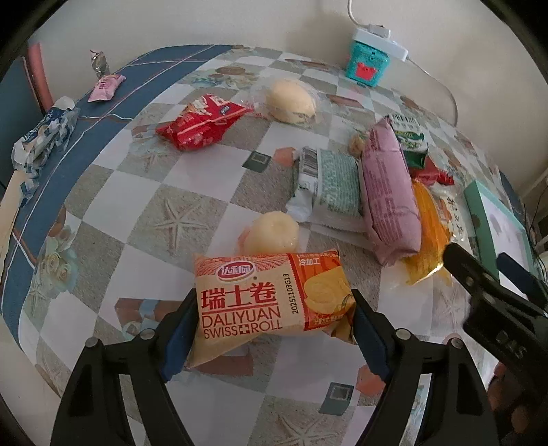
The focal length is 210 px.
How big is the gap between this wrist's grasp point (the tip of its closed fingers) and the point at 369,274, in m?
0.079

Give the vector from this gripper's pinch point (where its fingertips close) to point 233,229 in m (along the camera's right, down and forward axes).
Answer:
(-0.029, -0.040, 0.023)

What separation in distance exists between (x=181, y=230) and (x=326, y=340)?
5.12 inches

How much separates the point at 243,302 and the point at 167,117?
23.7 cm

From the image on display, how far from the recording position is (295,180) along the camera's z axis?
158 mm

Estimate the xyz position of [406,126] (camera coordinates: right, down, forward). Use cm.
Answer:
(15.2, -12.5, 18.2)

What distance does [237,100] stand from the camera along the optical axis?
9.02 inches

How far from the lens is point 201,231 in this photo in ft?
0.489

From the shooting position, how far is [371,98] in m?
0.296

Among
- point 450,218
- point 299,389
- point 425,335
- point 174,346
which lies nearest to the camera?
point 174,346

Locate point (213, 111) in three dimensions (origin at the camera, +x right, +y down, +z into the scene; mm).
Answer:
(-52, -109, 157)

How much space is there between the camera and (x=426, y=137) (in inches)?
10.77

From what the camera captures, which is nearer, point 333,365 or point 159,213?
point 333,365

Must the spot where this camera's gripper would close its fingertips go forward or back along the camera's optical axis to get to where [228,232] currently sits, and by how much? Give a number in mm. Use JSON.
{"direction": "forward", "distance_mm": 21}

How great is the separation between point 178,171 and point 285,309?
0.494 ft

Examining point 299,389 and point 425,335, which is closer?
point 299,389

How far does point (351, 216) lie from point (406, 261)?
0.061 meters

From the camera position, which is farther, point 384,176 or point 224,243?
point 224,243

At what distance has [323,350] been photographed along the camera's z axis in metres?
0.124

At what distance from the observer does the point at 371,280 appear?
0.150 m

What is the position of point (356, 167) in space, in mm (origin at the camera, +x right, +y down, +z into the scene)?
(72, -60, 166)

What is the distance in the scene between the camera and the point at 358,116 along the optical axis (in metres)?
0.251

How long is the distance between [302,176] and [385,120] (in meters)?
0.079

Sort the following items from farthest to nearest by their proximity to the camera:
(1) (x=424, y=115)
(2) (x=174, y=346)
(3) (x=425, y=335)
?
(1) (x=424, y=115)
(3) (x=425, y=335)
(2) (x=174, y=346)

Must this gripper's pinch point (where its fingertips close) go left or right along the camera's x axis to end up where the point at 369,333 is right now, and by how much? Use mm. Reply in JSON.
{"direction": "right", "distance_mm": 42}

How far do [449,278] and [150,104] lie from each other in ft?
1.400

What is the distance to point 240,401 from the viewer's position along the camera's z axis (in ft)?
0.336
